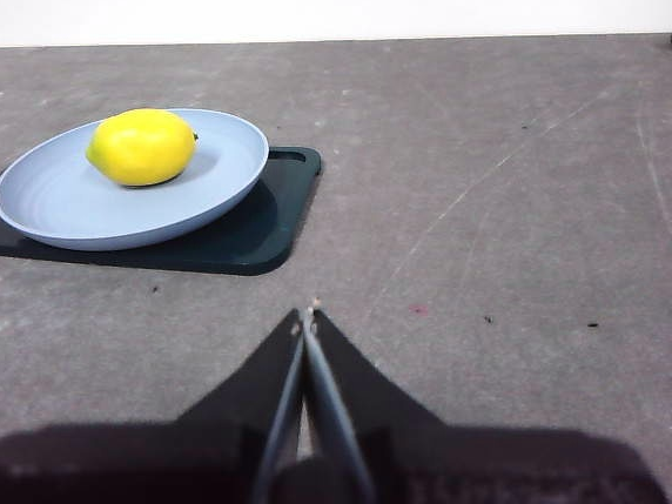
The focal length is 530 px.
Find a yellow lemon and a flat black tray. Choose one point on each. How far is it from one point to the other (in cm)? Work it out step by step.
Yellow lemon: pixel (141, 146), depth: about 38.1 cm
Flat black tray: pixel (262, 235), depth: about 35.3 cm
Gap across the image: about 10.9 cm
Depth gap = 38.1 - 35.3 = 2.8 cm
Straight-line distance = sqrt(gap across the image^2 + depth gap^2) = sqrt(10.9^2 + 2.8^2) = 11.3 cm
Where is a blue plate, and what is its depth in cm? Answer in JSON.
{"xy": [51, 200], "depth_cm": 40.1}
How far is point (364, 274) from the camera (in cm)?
32.4
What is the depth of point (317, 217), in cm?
37.8
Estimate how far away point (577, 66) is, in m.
0.590
